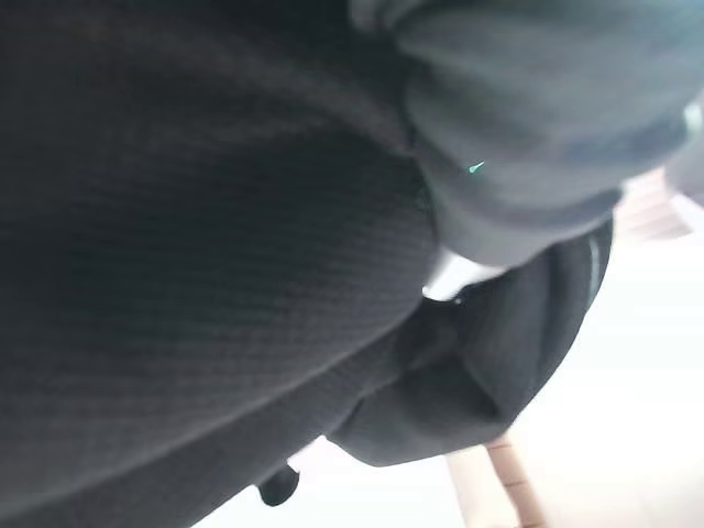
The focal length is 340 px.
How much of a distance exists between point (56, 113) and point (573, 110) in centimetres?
10.7

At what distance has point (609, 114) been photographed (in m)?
0.060

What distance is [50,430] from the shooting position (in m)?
0.075

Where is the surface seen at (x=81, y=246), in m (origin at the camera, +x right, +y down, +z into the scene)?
(-0.066, -0.009, 0.081)

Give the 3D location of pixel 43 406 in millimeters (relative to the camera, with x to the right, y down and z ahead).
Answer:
(-68, 26, 73)

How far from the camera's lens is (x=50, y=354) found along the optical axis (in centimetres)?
7.2

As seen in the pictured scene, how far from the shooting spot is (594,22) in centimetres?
4.5

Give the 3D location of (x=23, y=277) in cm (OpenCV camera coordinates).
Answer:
(-7.1, -0.1, 7.1)

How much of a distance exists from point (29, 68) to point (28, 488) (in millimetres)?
96

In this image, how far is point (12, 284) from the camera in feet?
0.227

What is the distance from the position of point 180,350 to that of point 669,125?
0.451ft

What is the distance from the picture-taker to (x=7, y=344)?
0.067m

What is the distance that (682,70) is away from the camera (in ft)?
0.166

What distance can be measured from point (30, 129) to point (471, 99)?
3.70 inches

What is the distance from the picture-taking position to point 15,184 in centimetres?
7.4

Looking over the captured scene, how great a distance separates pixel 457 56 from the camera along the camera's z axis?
6.1cm

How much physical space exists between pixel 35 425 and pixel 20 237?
0.134 feet
